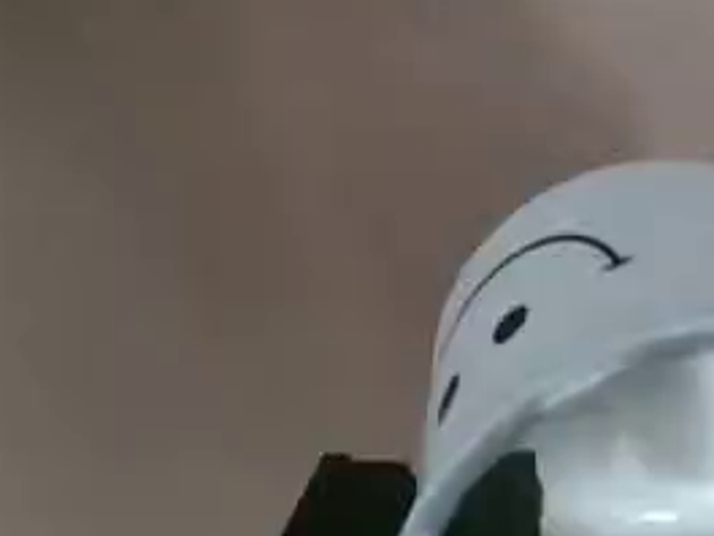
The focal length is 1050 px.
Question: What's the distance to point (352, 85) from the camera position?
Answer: 41.6 centimetres

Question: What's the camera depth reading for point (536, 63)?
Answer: 39.6 centimetres

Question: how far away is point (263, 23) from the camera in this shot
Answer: 41.7 centimetres

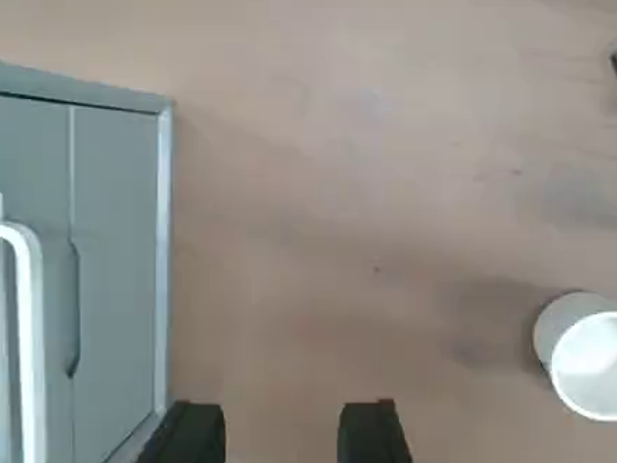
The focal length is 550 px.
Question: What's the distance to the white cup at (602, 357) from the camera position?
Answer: 51.7 centimetres

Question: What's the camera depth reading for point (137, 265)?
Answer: 52.7 centimetres

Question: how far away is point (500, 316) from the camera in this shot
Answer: 53.2 centimetres

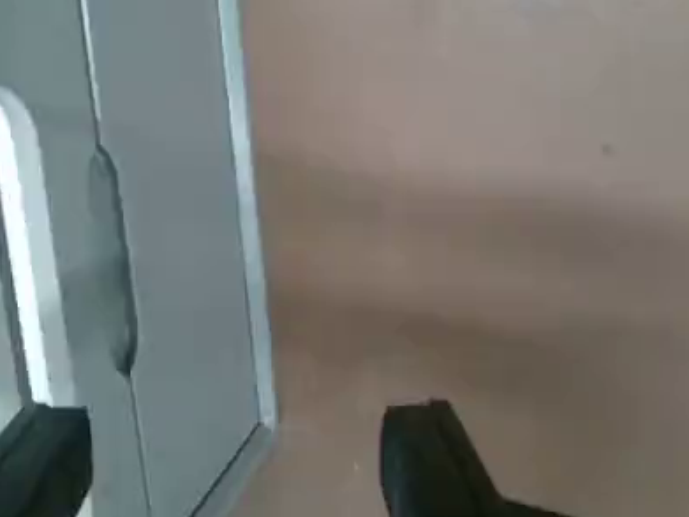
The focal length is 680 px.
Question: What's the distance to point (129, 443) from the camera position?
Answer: 32.1 centimetres

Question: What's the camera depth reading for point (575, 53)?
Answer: 39.1 centimetres

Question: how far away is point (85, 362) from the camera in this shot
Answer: 28.7 centimetres

